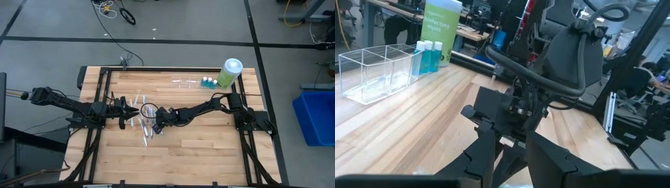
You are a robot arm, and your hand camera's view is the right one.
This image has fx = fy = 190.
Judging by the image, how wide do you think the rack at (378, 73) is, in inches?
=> The true width of the rack at (378, 73) is 4.4 inches.
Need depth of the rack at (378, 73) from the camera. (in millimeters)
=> The rack at (378, 73) sits 349 millimeters from the camera.
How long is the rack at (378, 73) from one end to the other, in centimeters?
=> The estimate for the length of the rack at (378, 73) is 17.0 centimeters.
